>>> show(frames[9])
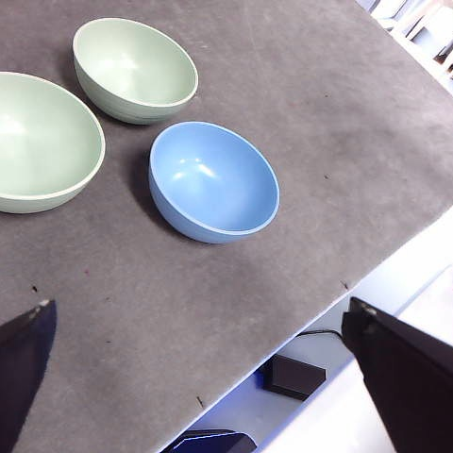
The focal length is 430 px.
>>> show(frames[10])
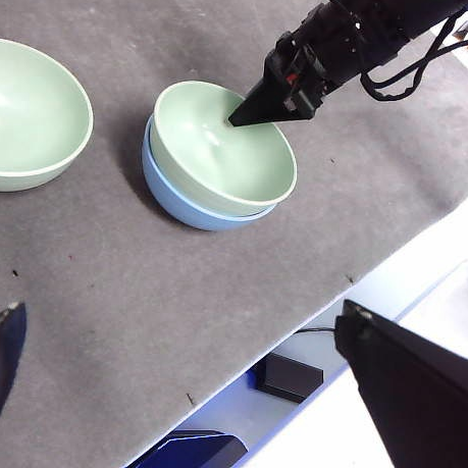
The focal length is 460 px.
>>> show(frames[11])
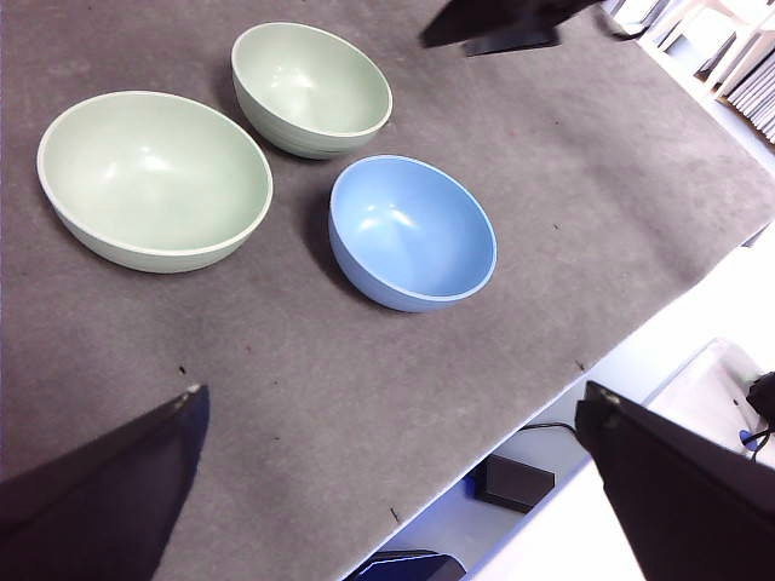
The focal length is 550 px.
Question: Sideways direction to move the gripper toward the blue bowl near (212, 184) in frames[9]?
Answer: Right

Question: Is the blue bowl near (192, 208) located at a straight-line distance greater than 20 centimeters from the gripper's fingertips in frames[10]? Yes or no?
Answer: Yes

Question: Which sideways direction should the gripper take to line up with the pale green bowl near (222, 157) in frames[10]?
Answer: Right

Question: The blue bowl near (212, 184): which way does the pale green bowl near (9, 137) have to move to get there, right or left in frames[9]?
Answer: Right

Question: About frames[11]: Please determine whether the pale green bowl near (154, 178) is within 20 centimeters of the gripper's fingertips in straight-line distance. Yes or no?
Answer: No

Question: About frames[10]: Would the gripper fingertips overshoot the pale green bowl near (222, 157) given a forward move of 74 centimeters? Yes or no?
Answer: Yes

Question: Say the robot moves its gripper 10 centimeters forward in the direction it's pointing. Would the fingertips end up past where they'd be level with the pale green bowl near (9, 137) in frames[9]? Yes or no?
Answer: No

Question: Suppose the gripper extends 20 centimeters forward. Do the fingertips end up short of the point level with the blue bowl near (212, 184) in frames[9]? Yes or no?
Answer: Yes

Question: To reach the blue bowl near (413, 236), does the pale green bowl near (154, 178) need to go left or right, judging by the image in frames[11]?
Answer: Right

